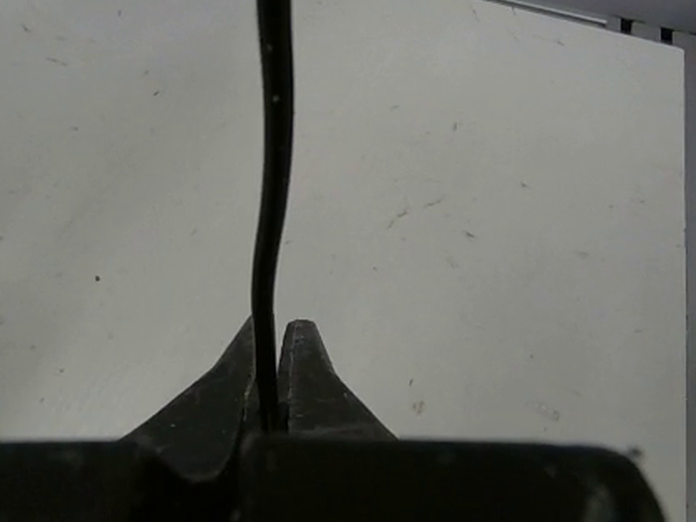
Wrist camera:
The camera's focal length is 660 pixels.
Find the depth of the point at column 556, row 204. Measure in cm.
35.3 cm
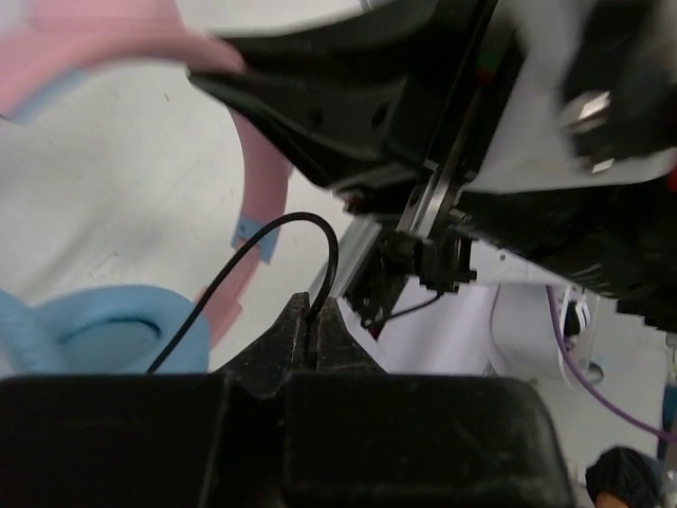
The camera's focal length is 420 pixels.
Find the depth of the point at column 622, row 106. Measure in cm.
7.2 cm
